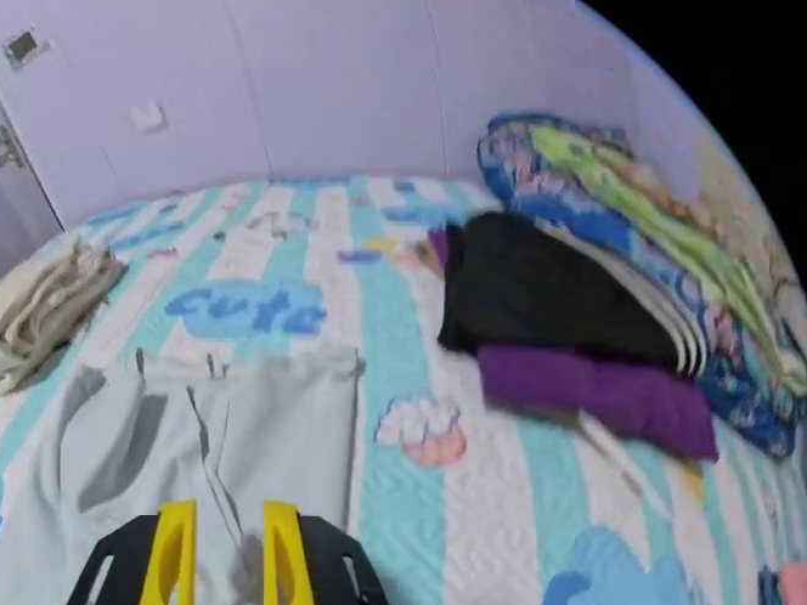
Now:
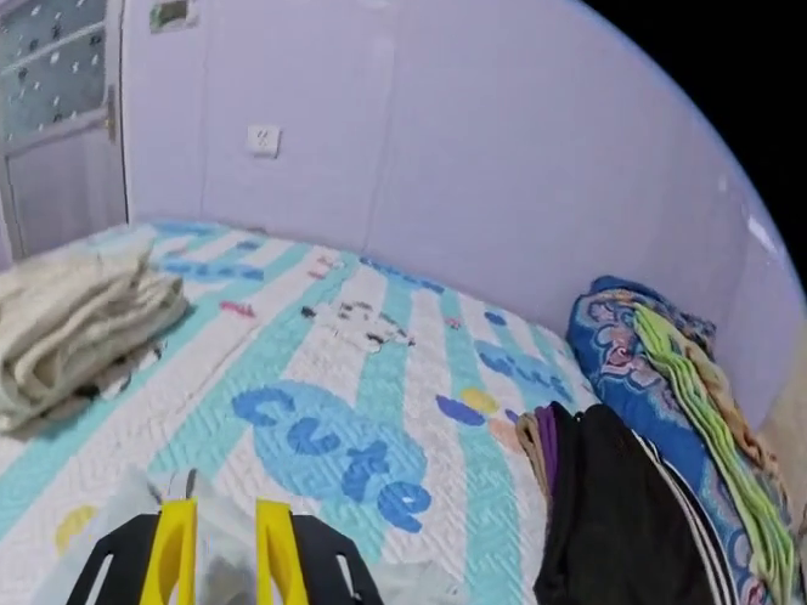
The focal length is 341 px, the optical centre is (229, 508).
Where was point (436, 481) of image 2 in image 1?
[333, 301]
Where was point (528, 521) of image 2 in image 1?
[425, 303]
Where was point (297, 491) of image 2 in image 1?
[217, 339]
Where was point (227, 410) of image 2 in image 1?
[162, 314]
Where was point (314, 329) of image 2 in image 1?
[226, 244]
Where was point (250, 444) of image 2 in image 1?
[182, 326]
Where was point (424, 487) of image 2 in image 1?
[322, 307]
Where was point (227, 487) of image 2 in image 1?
[167, 354]
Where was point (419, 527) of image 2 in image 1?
[319, 331]
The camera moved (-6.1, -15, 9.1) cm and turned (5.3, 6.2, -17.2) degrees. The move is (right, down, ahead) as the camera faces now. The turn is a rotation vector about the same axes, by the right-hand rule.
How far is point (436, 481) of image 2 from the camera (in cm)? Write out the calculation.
Same point in image 1: (333, 301)
Lens distortion: too large to triangulate
Depth by eye ~ 31.4 cm
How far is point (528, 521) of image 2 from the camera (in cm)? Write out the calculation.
Same point in image 1: (425, 303)
Lens distortion: too large to triangulate
Depth by eye ~ 28.0 cm
